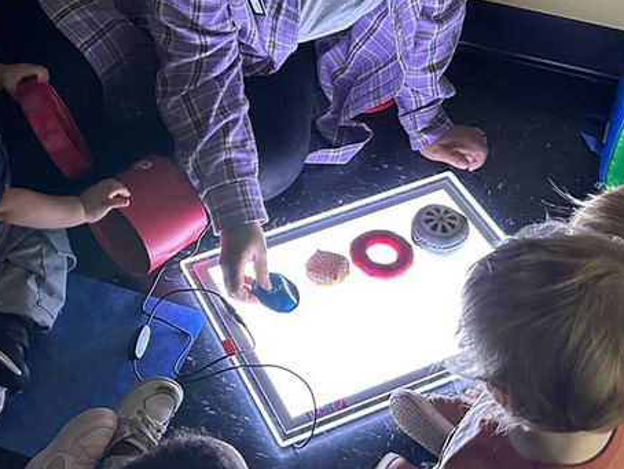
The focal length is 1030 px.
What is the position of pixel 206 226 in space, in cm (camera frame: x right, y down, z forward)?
(-17, -1, 160)

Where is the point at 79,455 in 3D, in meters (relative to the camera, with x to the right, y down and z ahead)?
(-0.31, 0.29, 1.32)

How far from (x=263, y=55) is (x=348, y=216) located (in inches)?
11.3

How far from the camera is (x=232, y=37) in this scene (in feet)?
4.72

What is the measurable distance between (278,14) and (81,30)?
0.98 ft

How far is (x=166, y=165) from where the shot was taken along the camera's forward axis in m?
1.55

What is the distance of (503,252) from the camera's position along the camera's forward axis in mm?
982

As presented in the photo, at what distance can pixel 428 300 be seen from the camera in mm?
1536

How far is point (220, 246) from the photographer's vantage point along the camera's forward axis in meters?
1.49

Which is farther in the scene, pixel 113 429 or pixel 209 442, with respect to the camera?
pixel 113 429

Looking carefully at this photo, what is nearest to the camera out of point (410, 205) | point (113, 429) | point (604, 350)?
point (604, 350)

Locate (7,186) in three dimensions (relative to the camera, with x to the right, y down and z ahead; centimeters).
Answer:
(-44, -7, 147)

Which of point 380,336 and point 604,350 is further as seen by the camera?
point 380,336

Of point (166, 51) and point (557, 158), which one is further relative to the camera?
point (557, 158)

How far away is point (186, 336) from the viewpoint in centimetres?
152

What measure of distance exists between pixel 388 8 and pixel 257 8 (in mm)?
232

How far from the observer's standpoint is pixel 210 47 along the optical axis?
1.42m

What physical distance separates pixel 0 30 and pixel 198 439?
47.2 inches

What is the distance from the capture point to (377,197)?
5.52 feet

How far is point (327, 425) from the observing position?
56.6 inches

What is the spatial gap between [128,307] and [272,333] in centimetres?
24

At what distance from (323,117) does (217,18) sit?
0.40 metres

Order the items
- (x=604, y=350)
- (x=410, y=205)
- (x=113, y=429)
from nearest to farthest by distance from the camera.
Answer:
(x=604, y=350) < (x=113, y=429) < (x=410, y=205)
